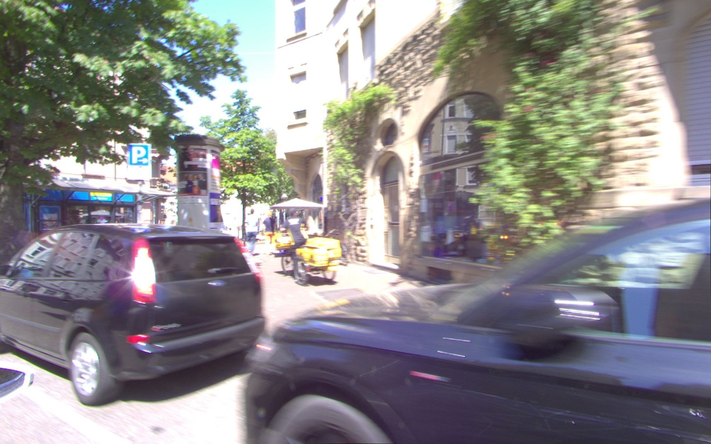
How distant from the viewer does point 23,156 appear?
760cm

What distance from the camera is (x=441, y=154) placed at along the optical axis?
32.5ft

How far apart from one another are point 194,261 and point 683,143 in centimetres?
569

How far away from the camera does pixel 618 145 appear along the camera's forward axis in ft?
15.3

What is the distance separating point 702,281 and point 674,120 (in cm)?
314

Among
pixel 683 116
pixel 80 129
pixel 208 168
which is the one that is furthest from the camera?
pixel 208 168

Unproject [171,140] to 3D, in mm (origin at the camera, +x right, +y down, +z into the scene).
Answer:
(-4292, -1973, 8446)

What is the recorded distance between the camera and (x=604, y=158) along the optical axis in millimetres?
4731

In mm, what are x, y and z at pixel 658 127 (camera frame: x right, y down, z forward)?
(3667, -1185, 4407)

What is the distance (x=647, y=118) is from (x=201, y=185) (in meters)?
11.1

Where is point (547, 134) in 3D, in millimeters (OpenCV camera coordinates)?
(2537, -1203, 4825)

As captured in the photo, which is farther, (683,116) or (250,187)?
(250,187)

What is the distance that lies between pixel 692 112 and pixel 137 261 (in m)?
6.35

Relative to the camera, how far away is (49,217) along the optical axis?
550 inches

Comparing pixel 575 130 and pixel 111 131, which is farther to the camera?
pixel 111 131

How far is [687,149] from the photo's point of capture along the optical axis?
434 cm

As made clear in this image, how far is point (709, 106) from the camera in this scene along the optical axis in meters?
4.37

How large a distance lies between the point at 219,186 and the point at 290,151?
4.51m

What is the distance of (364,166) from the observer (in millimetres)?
11444

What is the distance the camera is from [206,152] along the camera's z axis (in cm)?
1165

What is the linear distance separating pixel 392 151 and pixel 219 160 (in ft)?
19.4

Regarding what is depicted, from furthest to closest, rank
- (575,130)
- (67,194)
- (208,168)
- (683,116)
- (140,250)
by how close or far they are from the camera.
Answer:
1. (67,194)
2. (208,168)
3. (575,130)
4. (683,116)
5. (140,250)

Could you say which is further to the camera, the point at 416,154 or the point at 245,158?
the point at 245,158
